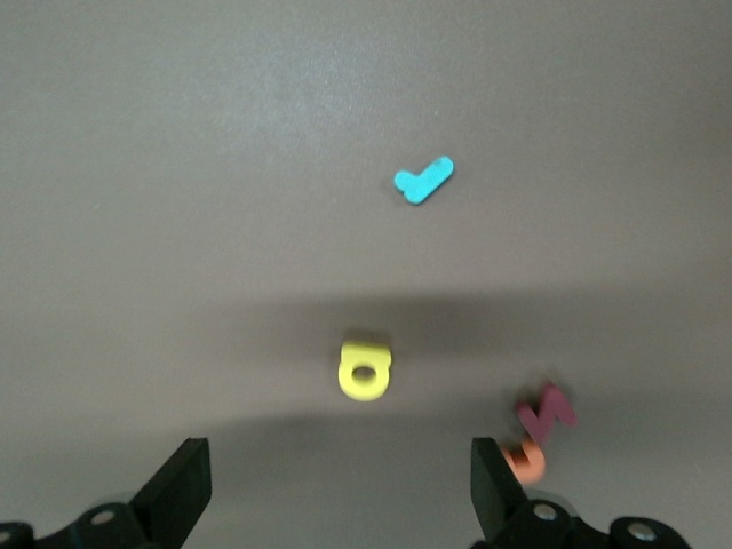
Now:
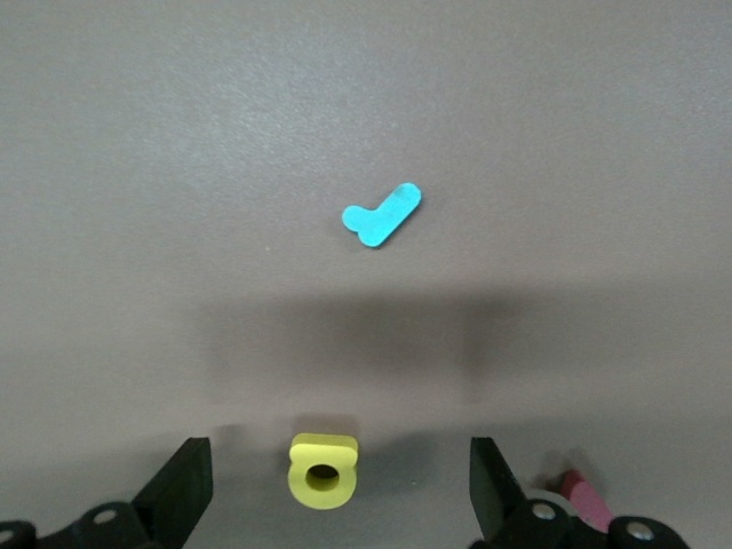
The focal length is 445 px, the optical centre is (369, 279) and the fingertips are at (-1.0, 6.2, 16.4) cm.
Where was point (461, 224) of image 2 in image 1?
[481, 191]
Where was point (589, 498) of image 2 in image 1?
[559, 400]
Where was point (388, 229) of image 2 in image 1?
[427, 191]
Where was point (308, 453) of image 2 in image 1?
[354, 355]
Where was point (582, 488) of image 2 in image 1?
[554, 394]
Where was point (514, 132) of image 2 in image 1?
[525, 124]
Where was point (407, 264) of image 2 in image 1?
[439, 219]
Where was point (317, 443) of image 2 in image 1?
[361, 347]
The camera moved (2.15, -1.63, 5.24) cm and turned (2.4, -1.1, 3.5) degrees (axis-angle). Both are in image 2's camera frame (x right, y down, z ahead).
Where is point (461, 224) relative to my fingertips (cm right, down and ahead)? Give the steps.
Match in image 1: (481, 191)
Lens distortion: small
Without the rotation = (481, 191) rotated by (-2.4, 1.1, -3.5) degrees = (484, 203)
Disparity in x = 484 - 461 = 23 px
Pixels from centre = 484 - 369 = 115 px
Depth = (focal length * move right - pixels from centre * move ahead) / disparity = (445 * 2.15 - 115 * 5.24) / 23 = (956.75 - 602.6) / 23 = 354.15 / 23 = 15.4 cm
Right of the camera = (x - centre x) * depth / focal length = (461 - 369) * 15.4 / 445 = 3.2 cm
Down from the camera = (y - centre y) * depth / focal length = (224 - 279) * 15.4 / 445 = -1.9 cm
Offset = (right, down, depth) - fingertips = (3.2, -1.9, 15.4) - (-1.0, 6.2, 16.4) = (4.2, -8.1, -1.0) cm
Would the fingertips close on that exact spot? no
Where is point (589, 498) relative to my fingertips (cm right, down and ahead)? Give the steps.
Match in image 1: (559, 400)
Lens distortion: small
Without the rotation = (559, 400) rotated by (-2.4, 1.1, -3.5) degrees = (579, 409)
Disparity in y = 409 - 498 = -89 px
Pixels from centre = 409 - 279 = 130 px
Depth = (focal length * move down - pixels from centre * move ahead) / disparity = (445 * (-1.63) - 130 * 5.24) / (-89) = (-725.35 - 681.2) / (-89) = -1406.55 / (-89) = 15.8 cm
Right of the camera: about 7.9 cm
Down from the camera: about 7.9 cm
Offset = (right, down, depth) - fingertips = (7.9, 7.9, 15.8) - (-1.0, 6.2, 16.4) = (8.9, 1.7, -0.6) cm
Would the fingertips close on that exact spot? no
